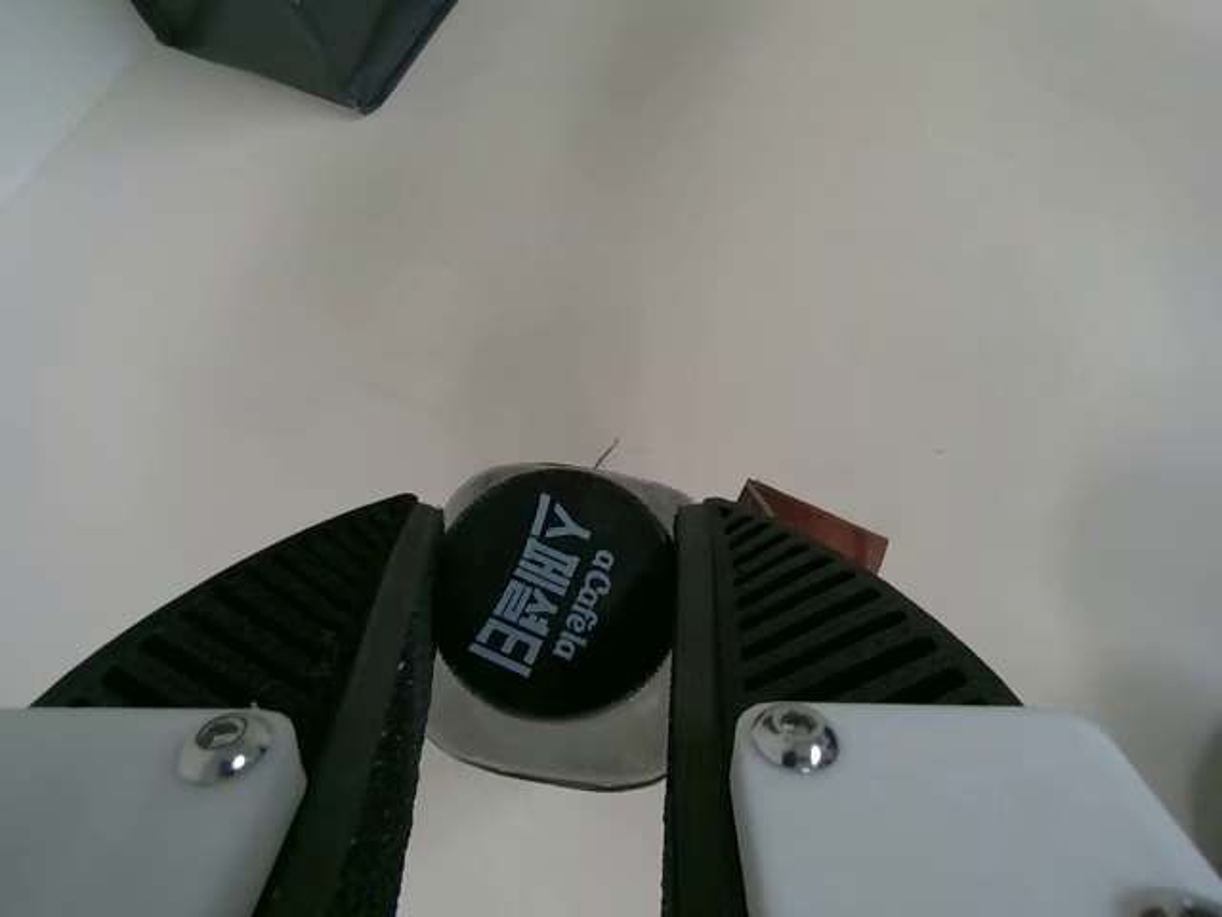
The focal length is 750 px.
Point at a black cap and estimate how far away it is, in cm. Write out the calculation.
Pixel: (554, 621)
Endpoints: (554, 469), (554, 717)
Span in the image = 717 − 469 = 248 px
True span ≈ 3.7 cm
Depth = focal length × true span ÷ span in the image = 750 × 3.7 ÷ 248 = 11.2 cm
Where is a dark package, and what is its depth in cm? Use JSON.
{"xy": [346, 52], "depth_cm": 34.8}
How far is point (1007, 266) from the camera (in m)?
0.329
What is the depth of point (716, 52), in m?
0.376
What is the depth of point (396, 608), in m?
0.095
